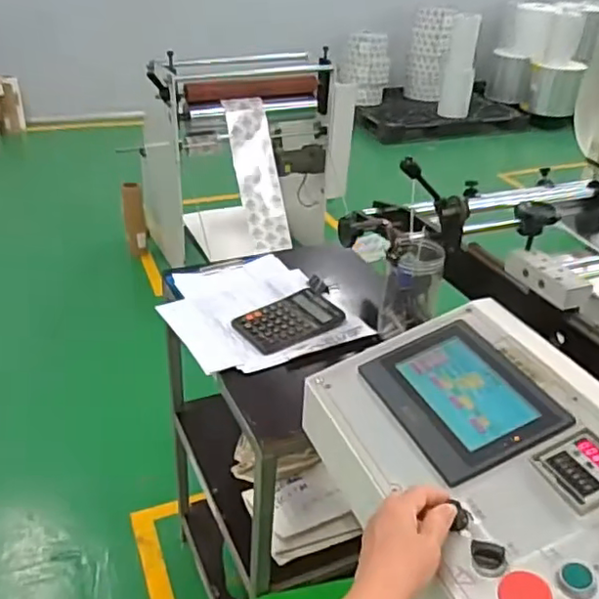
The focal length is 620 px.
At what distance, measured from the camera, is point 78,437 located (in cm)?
182.7

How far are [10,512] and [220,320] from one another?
1.005 m

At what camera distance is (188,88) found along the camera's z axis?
2.563 meters

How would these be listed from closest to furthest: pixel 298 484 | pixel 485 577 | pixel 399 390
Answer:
pixel 485 577 → pixel 399 390 → pixel 298 484

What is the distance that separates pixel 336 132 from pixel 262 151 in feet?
1.548

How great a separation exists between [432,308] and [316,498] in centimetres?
43.6

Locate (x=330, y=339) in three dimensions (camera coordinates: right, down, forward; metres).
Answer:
(0.052, 0.067, 1.038)

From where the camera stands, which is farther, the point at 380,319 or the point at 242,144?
the point at 242,144

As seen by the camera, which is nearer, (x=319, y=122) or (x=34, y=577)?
(x=34, y=577)

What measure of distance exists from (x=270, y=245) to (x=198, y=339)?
5.342 feet

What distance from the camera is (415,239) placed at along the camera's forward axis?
1.028 metres

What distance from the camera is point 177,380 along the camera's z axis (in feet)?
4.494

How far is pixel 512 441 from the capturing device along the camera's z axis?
63.3cm

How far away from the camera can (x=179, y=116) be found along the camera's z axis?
2.610 metres

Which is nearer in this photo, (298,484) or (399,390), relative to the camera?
(399,390)

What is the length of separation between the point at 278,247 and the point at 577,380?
6.570 feet

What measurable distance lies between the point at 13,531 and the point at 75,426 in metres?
0.336

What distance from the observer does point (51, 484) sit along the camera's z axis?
1.736 metres

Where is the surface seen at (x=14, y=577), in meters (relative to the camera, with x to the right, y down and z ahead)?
(-0.717, 0.699, 1.516)

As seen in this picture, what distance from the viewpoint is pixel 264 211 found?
255.8cm

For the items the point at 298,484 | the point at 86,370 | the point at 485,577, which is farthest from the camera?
the point at 86,370

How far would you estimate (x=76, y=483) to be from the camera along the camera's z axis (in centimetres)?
177.1

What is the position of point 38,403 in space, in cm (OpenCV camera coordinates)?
(-76.4, 30.3, 178.7)
